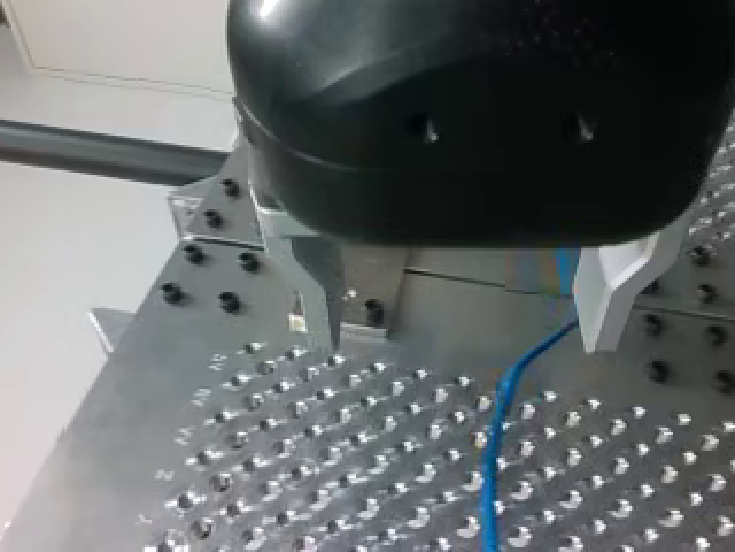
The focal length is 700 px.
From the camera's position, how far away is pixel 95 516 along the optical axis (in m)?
0.274

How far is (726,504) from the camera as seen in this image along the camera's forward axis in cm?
27.6

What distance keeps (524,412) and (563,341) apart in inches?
1.90

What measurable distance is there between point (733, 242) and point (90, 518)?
14.13 inches

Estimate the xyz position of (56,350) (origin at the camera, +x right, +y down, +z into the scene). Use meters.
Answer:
(-0.532, 0.129, 1.236)

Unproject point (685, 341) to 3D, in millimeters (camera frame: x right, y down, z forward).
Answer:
(159, 33, 340)

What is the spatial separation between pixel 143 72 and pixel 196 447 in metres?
1.629

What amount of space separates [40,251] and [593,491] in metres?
1.345

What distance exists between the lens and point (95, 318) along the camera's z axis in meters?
0.369

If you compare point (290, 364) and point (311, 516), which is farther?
point (290, 364)

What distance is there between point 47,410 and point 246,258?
923mm

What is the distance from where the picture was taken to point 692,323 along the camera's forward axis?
13.72 inches

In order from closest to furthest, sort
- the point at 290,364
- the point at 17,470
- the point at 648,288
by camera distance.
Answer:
the point at 290,364
the point at 648,288
the point at 17,470

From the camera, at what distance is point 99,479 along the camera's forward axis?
28.6 cm

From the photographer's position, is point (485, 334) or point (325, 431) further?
point (485, 334)

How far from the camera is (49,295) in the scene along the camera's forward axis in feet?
4.348

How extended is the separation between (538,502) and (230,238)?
0.216 m

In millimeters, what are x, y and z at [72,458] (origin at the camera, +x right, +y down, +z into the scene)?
(-120, 75, 293)

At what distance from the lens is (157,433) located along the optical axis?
30.1 centimetres

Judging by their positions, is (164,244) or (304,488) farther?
(164,244)

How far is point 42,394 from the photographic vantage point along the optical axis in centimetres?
117.4

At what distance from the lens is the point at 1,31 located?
200.2cm

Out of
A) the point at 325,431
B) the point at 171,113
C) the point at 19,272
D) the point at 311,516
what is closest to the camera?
the point at 311,516
